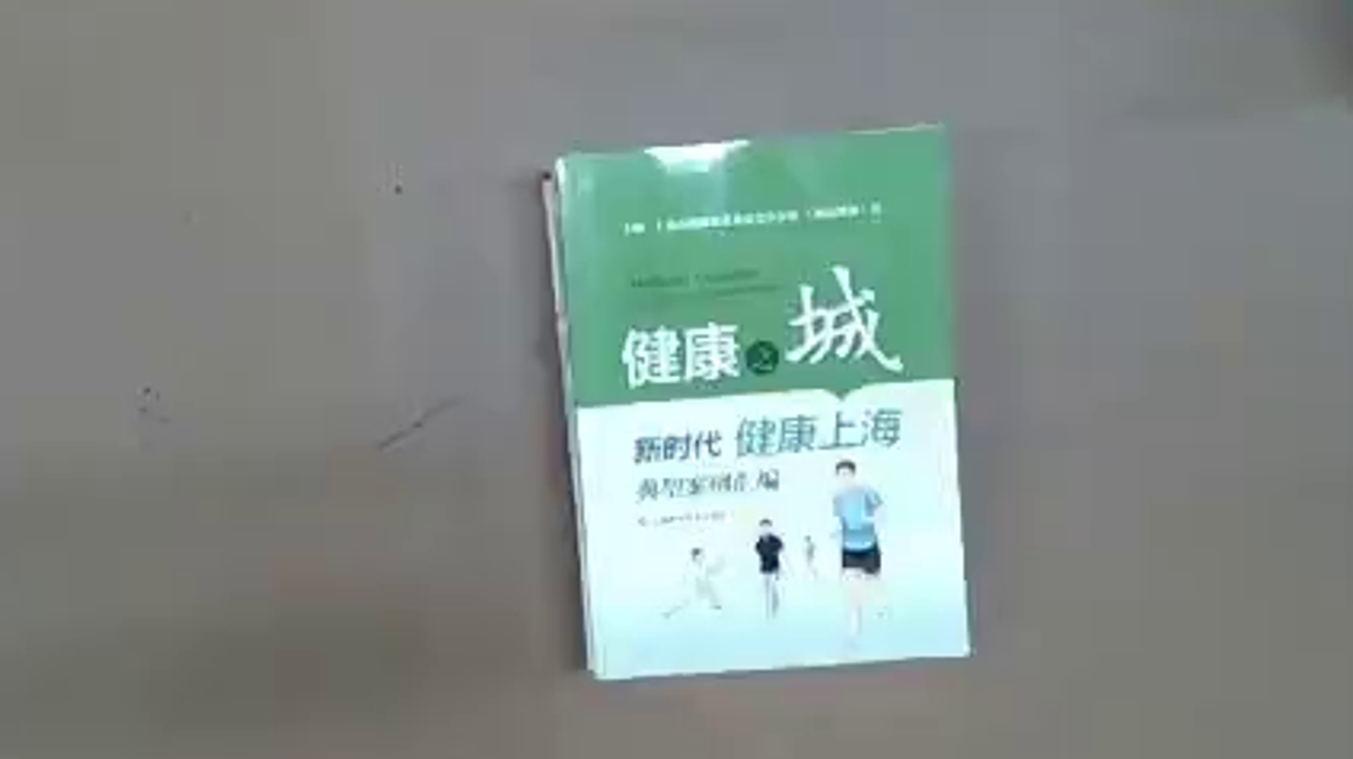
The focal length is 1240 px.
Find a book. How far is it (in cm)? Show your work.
Location: (754, 298)
Opposite edges: (744, 143), (779, 668)
Size in pixels = √((779 − 744)² + (668 − 143)²) = 526 px
Actual size ≈ 23.9 cm
Depth = focal length × actual size ÷ size in pixels = 1240 × 23.9 ÷ 526 = 56.3 cm
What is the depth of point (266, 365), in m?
0.599
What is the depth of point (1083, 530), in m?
0.607
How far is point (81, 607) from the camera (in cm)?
60.9
